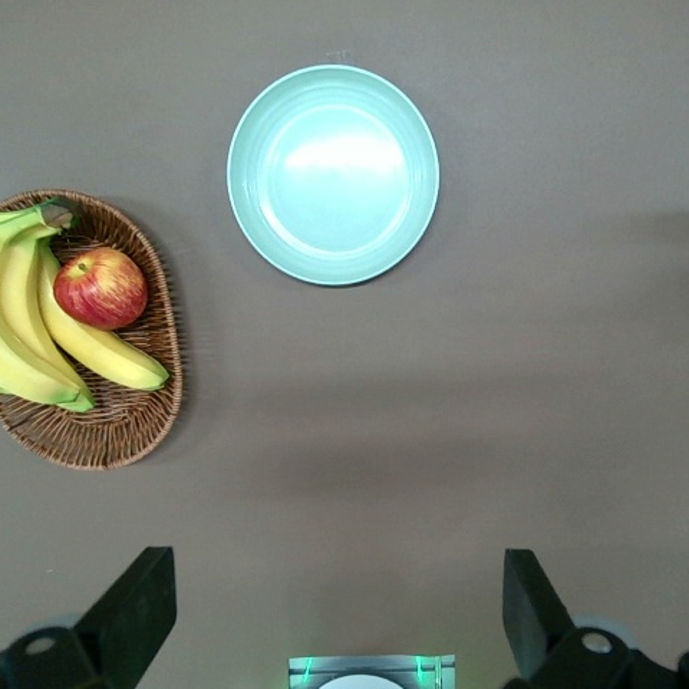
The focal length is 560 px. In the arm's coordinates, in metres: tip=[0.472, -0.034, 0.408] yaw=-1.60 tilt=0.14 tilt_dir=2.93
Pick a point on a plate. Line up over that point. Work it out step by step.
Plate: pixel (332, 157)
Where the gripper would land: (376, 320)
Gap right in the picture ≈ -0.039 m
Gap up in the picture ≈ 0.159 m
Picture right, in the arm's axes = (cos(yaw), sin(yaw)) = (cos(-1.60), sin(-1.60)) = (-0.029, -1.000)
Picture up, in the arm's axes = (-sin(yaw), cos(yaw)) = (1.000, -0.029)
Move = gap right * picture right + gap up * picture up = -0.039 * (-0.029, -1.000) + 0.159 * (1.000, -0.029) = (0.160, 0.034) m
Target = tip + move = (0.472, -0.034) + (0.160, 0.034) = (0.632, 0.000) m
Length of the move = sqrt(0.160^2 + 0.034^2) = 0.164 m
Already lined up (within 0.02 m)? 0.164 >= 0.02, so no
